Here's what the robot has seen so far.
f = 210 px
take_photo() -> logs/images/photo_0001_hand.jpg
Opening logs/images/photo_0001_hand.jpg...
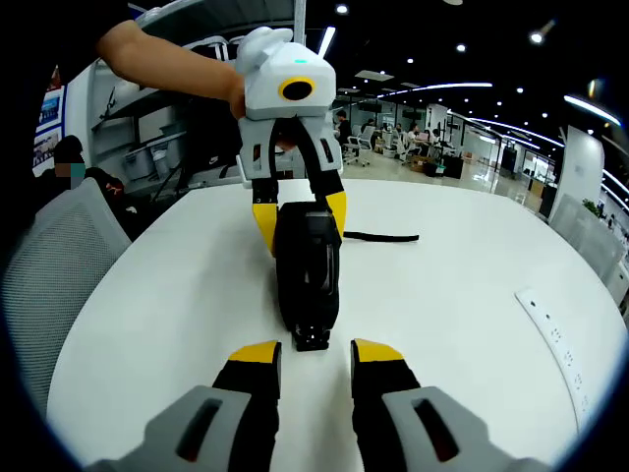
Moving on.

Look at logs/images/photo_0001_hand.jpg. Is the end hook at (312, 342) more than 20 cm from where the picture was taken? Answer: nope
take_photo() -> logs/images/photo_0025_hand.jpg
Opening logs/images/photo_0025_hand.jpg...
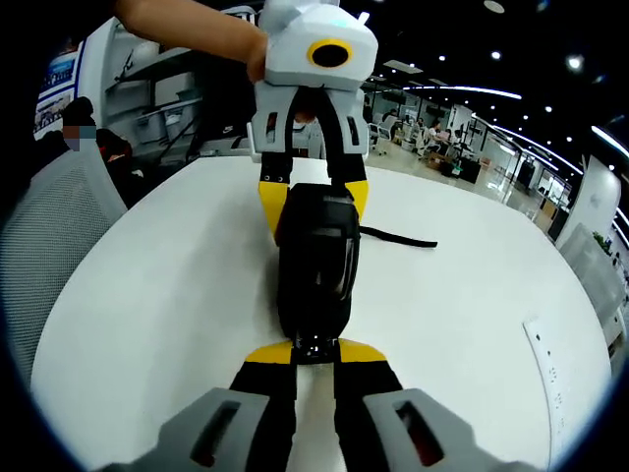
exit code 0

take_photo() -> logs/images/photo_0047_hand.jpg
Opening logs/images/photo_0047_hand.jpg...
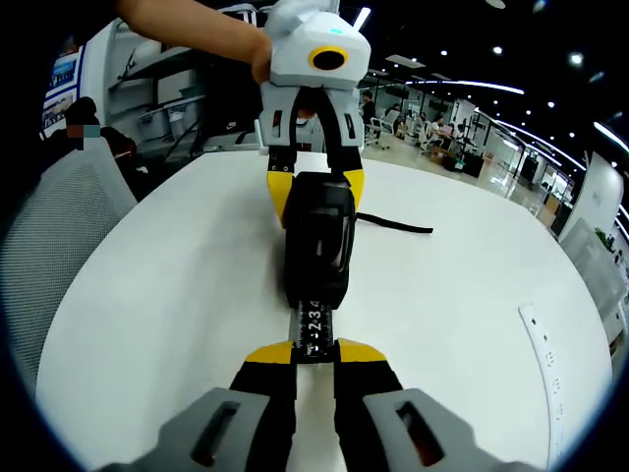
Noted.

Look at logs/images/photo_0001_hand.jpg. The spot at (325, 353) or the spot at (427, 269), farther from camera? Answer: Probably the spot at (427, 269).
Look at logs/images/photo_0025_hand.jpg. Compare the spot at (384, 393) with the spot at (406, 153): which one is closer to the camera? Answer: The spot at (384, 393) is closest.
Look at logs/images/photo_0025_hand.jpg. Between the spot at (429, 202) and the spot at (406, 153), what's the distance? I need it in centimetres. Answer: Around 497.9 cm, point to point.
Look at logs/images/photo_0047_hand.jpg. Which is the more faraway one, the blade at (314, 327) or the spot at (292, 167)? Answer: It would be the spot at (292, 167).
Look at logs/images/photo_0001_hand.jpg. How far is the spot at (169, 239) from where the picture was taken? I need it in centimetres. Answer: That's 27.0 cm.
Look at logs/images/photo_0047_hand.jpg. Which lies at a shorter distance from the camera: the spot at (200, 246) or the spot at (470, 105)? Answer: Looks like the spot at (200, 246).
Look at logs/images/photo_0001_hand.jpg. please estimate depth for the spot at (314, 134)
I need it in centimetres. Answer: 17.5 cm.
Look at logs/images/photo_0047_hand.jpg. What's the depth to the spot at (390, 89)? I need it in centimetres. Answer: Around 429.5 cm.
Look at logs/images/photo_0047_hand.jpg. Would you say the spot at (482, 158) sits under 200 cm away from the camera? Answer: nope
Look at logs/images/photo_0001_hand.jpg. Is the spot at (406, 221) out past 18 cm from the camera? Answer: yep
